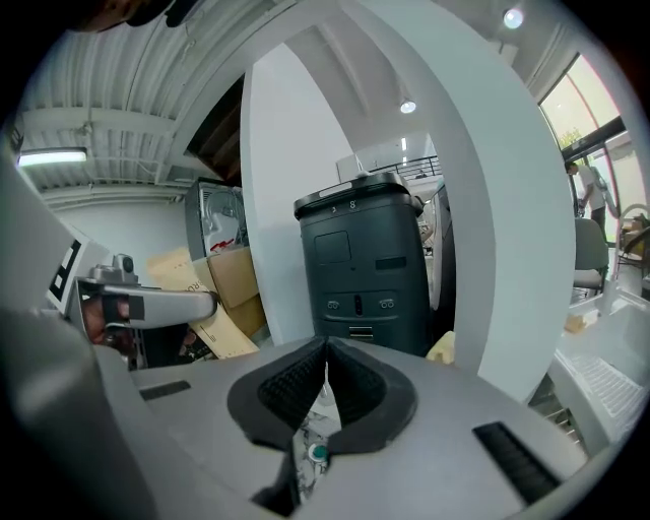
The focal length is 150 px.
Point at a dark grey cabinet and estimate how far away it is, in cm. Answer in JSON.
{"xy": [360, 269], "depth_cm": 58.9}
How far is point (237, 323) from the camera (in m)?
0.672
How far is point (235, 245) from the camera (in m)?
1.106
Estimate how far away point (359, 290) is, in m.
0.602
